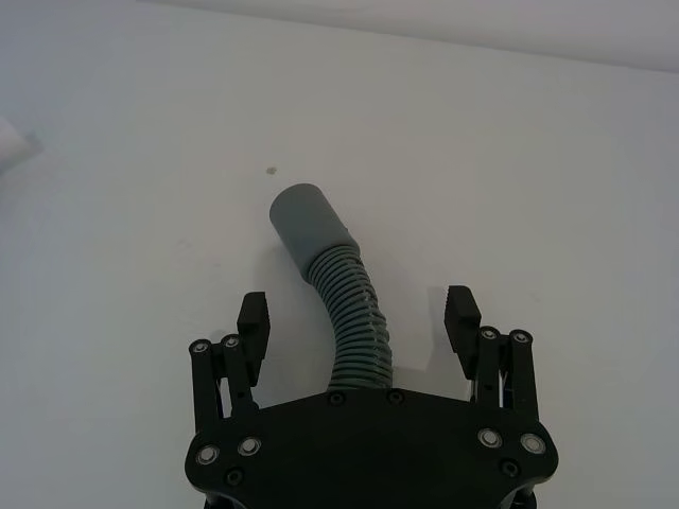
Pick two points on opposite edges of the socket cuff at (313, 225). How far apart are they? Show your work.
Actual size: about 2.5 cm
Opposite edges: (283, 243), (335, 213)
Size in the image = sqrt((335 - 283)^2 + (243 - 213)^2) = 60 px
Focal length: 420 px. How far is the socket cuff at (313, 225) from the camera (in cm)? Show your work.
Distance = focal length * actual size / size in the image = 420 * 2.5 / 60 = 17.5 cm
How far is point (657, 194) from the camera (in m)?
0.209
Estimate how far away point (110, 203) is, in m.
0.210
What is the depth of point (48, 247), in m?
0.196
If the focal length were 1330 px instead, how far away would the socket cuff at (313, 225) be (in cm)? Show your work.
Distance = focal length * actual size / size in the image = 1330 * 2.5 / 60 = 55.4 cm
